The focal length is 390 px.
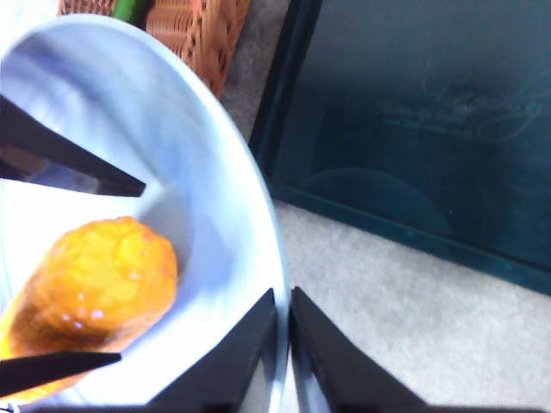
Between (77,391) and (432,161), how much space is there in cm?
20.3

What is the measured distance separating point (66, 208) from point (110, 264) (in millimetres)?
90

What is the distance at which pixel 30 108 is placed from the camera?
0.559 feet

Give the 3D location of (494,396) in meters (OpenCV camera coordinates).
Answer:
(0.103, 0.093, 0.189)

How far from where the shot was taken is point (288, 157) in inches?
10.53

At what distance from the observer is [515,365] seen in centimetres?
18.6

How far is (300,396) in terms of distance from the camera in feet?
0.320

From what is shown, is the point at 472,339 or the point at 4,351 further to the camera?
the point at 472,339

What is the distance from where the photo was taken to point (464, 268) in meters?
0.203

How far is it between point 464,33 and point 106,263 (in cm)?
21.1

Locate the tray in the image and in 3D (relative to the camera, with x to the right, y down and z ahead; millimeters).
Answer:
[413, 113], at (75, -53, 223)

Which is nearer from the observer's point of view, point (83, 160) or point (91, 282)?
point (91, 282)

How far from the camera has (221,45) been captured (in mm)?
277

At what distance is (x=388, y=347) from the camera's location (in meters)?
0.219

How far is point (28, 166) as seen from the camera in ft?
0.435

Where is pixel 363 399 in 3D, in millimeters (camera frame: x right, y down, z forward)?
(14, 33, 66)

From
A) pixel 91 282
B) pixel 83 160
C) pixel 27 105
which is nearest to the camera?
pixel 91 282

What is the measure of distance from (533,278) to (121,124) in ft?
0.641
